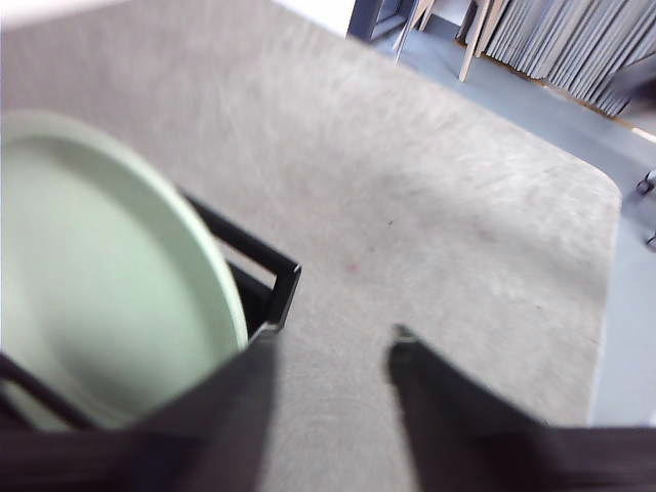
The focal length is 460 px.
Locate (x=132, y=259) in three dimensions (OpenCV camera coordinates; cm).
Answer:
(-11.5, 0.7, 26.6)

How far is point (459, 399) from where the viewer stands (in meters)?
0.088

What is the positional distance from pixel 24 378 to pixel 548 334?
44.0cm

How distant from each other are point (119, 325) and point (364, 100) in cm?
52.3

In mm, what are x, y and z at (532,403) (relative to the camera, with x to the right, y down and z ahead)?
(172, 137, 410)

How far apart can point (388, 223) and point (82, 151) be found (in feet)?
1.136

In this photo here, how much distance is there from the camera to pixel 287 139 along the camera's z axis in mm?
582

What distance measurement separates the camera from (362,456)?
341mm

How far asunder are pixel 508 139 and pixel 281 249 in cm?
45.5

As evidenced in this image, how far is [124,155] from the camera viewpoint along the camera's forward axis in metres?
0.224

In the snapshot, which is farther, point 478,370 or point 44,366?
point 478,370

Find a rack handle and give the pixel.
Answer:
(269, 278)

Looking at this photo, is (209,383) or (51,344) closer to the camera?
(209,383)

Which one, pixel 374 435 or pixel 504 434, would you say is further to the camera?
pixel 374 435

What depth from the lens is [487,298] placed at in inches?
18.99

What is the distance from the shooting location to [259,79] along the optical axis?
2.165 ft

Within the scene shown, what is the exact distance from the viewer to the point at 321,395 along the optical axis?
1.197 ft

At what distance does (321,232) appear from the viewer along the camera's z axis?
0.488 m

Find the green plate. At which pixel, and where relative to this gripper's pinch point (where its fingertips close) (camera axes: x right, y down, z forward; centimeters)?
(93, 278), offset (-14.2, -0.8, 14.3)
